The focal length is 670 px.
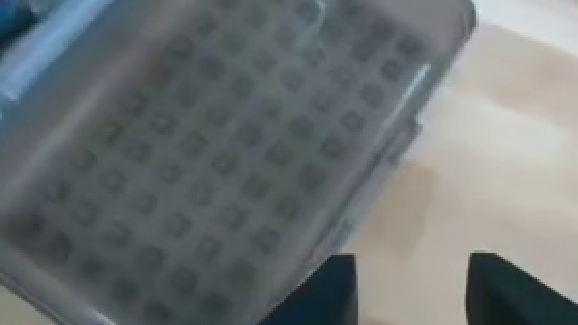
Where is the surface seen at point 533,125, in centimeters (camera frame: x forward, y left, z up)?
(32.1, -12.1, 1.8)

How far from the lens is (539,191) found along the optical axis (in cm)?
31.0

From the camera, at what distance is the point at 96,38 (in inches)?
11.99

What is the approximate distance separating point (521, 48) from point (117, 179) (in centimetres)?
20.6

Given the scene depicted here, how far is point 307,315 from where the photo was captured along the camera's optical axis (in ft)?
0.264

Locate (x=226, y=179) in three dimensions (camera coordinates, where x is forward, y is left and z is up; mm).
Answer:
(304, 26, -7)

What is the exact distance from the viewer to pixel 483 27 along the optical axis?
338 mm

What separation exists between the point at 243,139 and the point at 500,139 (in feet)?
0.403

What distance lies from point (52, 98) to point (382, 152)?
0.477ft

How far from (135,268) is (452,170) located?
148mm

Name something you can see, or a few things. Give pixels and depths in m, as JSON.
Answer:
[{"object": "lid", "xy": [204, 116], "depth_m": 0.314}]

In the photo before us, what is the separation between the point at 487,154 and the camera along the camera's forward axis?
1.034ft

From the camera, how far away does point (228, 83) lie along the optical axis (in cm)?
32.0

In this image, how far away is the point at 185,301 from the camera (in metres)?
0.286

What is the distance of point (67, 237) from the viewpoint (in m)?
0.293
